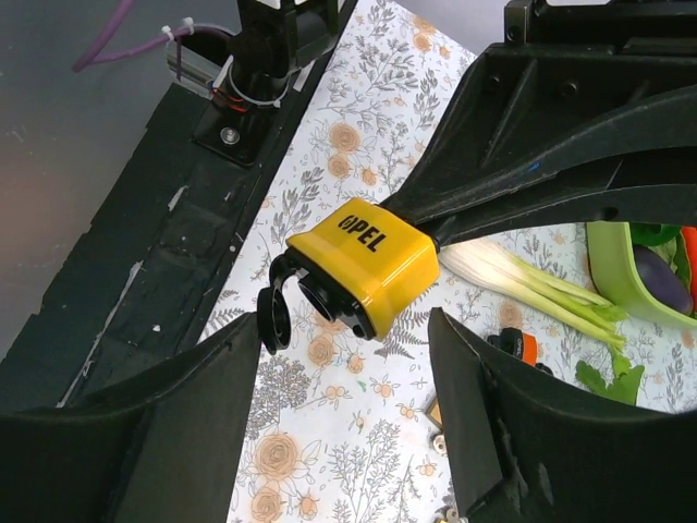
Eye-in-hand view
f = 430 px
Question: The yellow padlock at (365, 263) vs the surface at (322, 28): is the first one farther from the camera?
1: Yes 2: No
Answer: 2

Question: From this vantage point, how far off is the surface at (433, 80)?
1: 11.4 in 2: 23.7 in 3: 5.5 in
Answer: 2

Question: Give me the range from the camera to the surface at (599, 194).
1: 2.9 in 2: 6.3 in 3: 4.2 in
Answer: 2

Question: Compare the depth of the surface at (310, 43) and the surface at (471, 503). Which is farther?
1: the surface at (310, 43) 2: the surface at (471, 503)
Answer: 1

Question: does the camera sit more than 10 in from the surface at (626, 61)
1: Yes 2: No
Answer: 2

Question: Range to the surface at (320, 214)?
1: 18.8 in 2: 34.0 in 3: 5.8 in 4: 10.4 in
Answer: 1

